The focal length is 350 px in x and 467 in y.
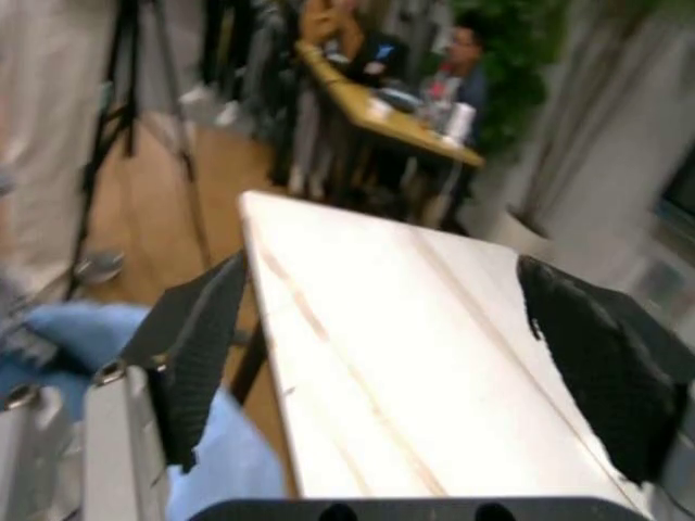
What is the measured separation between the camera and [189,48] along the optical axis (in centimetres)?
295.8

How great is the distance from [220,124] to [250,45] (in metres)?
0.565

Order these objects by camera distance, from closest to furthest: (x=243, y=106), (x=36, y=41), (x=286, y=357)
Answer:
1. (x=286, y=357)
2. (x=36, y=41)
3. (x=243, y=106)

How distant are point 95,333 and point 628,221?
265.6cm

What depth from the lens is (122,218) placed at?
5.567ft

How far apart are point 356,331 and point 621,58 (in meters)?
2.434

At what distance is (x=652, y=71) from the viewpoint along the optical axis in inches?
80.88

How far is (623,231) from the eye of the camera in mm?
2121

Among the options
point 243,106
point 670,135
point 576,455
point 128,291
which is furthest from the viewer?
point 243,106

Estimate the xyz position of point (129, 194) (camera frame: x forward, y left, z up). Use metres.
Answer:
(1.829, 1.123, 0.262)

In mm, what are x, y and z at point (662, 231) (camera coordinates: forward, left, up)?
(1958, -1796, 125)

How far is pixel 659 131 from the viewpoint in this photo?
2.007 metres

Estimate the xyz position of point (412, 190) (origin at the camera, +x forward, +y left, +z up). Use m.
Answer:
(2.469, -0.477, 0.375)

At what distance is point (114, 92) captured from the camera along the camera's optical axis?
3.263 feet

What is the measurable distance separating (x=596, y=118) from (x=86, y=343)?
2.762m

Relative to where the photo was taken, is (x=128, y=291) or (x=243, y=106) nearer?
(x=128, y=291)

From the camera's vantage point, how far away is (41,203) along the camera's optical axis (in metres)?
0.996

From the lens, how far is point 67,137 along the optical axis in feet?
3.074

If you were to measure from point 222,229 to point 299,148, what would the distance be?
71.1 cm

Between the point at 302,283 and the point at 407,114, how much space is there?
5.056ft

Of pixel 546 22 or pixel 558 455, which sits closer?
pixel 558 455

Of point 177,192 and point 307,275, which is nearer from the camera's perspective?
point 307,275

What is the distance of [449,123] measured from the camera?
178.5cm
